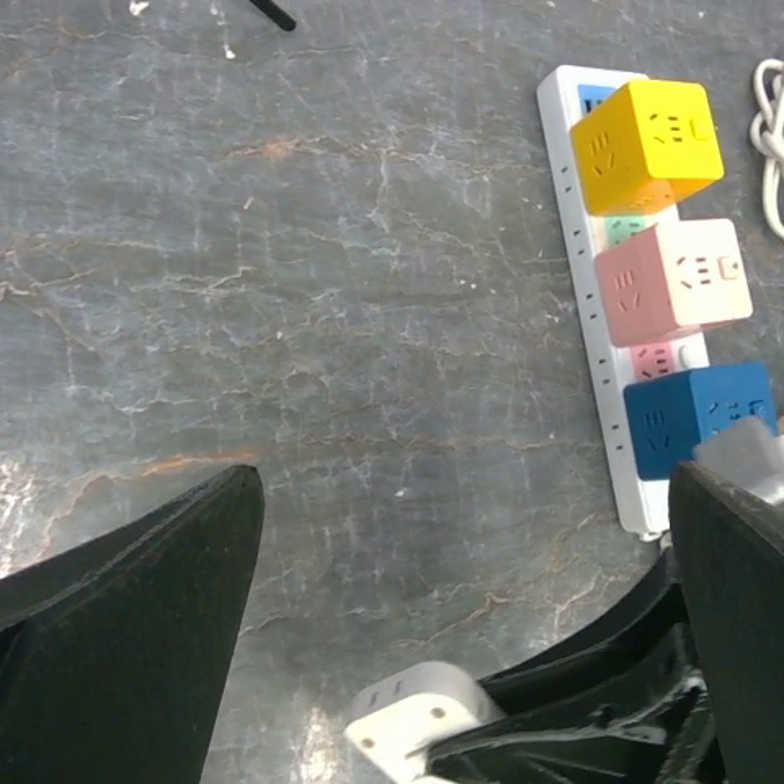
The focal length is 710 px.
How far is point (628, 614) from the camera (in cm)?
26.0
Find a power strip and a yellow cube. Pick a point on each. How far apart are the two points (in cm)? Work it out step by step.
Power strip: at (582, 270), depth ≈ 44.6 cm
Yellow cube: at (647, 147), depth ≈ 38.7 cm
Gap in the image plane ≈ 6.3 cm
Depth gap = 44.6 − 38.7 = 5.9 cm
Straight-line distance = √(gap in the image plane² + depth gap²) = √(6.3² + 5.9²) = 8.6 cm
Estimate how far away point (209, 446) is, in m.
0.347
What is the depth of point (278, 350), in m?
0.369
